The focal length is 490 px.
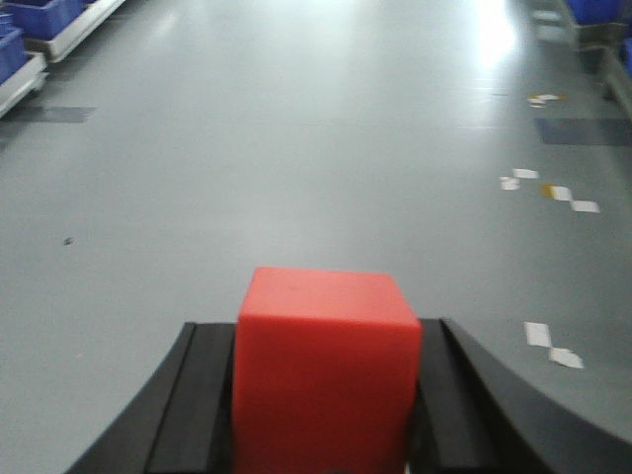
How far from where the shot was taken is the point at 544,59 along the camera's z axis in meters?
2.234

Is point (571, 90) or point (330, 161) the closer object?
point (330, 161)

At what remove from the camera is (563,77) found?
210.7 centimetres

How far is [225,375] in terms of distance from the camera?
104 millimetres

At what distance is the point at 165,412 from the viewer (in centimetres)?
9.2

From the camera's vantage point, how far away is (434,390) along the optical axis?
0.104 m

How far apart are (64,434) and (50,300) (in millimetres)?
426

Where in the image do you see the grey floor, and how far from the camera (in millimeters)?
(296, 149), 1860 millimeters

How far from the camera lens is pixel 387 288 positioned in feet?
0.384

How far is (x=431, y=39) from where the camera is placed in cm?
246.8

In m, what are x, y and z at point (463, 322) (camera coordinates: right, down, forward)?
(0.385, 0.262, 1.253)

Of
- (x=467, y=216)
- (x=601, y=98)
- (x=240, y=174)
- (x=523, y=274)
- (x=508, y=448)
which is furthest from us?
(x=601, y=98)

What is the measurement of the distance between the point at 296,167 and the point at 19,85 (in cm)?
122.8

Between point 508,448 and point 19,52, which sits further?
point 19,52

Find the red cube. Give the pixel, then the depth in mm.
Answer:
[326,370], 102 mm

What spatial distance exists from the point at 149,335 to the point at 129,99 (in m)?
1.328

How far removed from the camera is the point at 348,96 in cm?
212.4

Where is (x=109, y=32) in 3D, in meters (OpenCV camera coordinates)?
(-1.173, -1.083, 2.819)

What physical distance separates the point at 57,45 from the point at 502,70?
6.629ft
